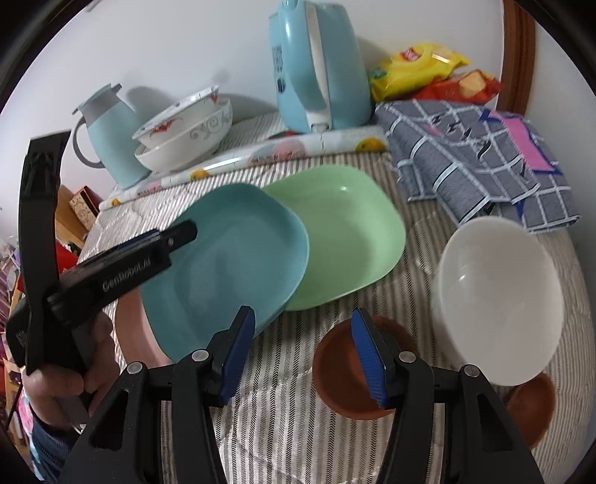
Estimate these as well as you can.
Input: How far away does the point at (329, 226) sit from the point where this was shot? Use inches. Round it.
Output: It's about 9 in away.
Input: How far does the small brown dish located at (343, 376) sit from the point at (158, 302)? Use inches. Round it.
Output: The distance is about 6 in.
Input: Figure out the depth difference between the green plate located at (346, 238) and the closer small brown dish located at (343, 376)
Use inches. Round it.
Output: By about 3 in.
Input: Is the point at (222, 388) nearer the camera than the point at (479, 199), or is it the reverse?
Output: The point at (222, 388), by the look of it.
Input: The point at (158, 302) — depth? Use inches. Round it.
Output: Roughly 6 in from the viewpoint.
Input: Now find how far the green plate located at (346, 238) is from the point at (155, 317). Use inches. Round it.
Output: It comes to 7 in.
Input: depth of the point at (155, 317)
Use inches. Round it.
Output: Somewhere near 6 in.
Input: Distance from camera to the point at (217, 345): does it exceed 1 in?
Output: yep
